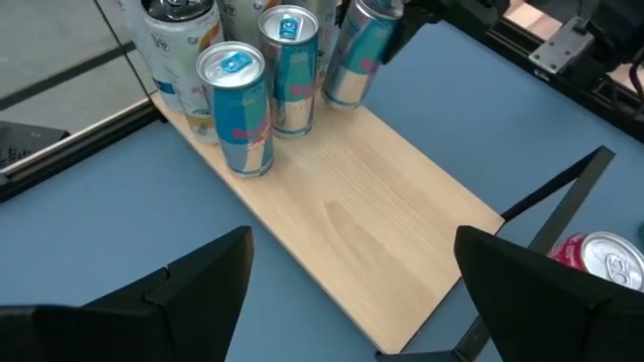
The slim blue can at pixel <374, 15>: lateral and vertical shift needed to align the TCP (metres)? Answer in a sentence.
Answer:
You'd go 0.032 m to the right and 0.096 m up.
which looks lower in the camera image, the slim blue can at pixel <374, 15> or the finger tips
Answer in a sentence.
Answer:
The finger tips are lower in the camera image.
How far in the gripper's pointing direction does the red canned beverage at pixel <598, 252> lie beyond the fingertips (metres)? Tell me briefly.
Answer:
About 0.133 m along the axis.
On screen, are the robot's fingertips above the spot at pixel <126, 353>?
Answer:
Yes.
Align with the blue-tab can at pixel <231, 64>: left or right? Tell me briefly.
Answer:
Easy: left.
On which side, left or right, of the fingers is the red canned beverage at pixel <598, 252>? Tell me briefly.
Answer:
Confirmed: right.
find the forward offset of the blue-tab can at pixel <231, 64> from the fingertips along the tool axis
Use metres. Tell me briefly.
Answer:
0.174 m more.
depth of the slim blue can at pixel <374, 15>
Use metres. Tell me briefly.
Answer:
0.275 m, roughly.
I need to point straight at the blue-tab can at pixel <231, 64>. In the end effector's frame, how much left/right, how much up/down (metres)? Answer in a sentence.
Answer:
The in-plane displacement from the gripper axis to the blue-tab can at pixel <231, 64> amounts to 0.083 m to the left and 0.056 m up.
